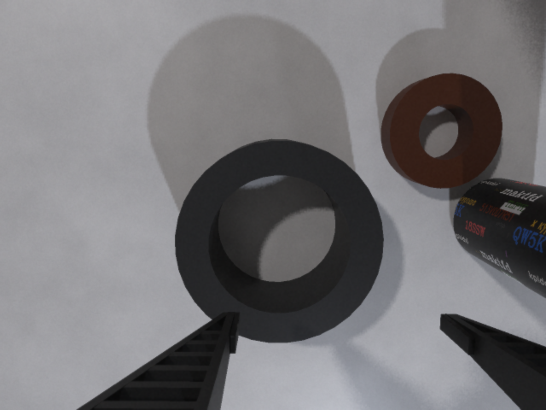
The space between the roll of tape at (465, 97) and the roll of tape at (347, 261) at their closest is 0.026 metres.
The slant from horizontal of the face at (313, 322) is 0°.
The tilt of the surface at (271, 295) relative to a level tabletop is 90°.
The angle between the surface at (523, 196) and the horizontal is 90°.
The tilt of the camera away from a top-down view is 10°.
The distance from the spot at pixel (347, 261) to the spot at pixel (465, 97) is 0.117 metres.
